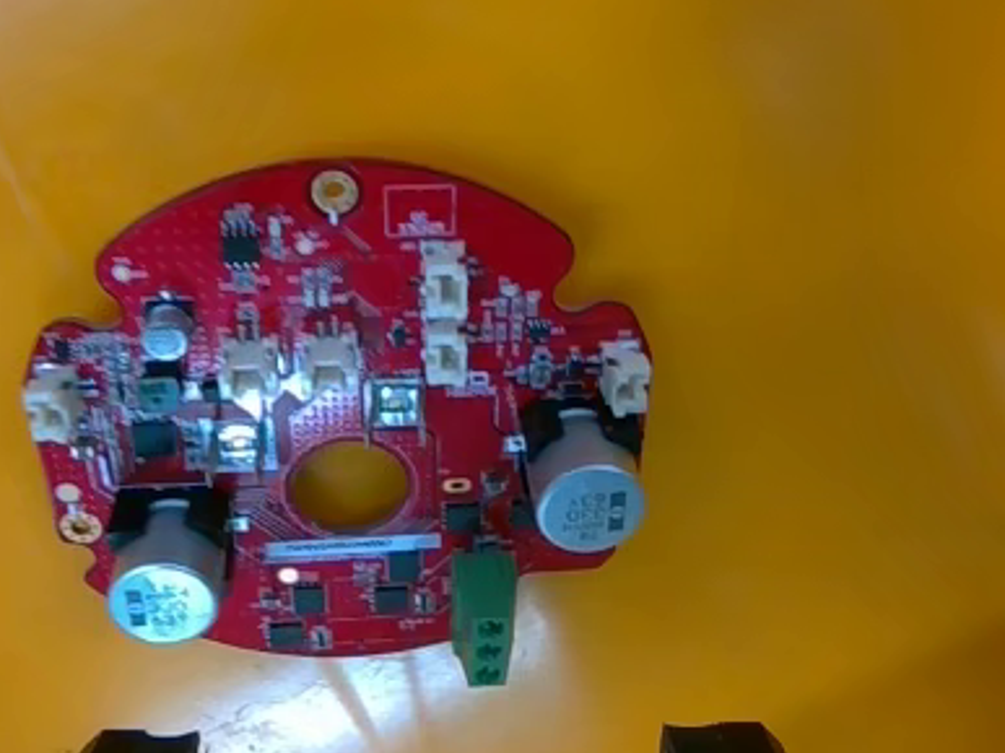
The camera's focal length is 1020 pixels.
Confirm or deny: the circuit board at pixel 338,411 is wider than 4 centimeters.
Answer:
yep
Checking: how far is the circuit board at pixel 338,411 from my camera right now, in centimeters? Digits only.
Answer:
15.1
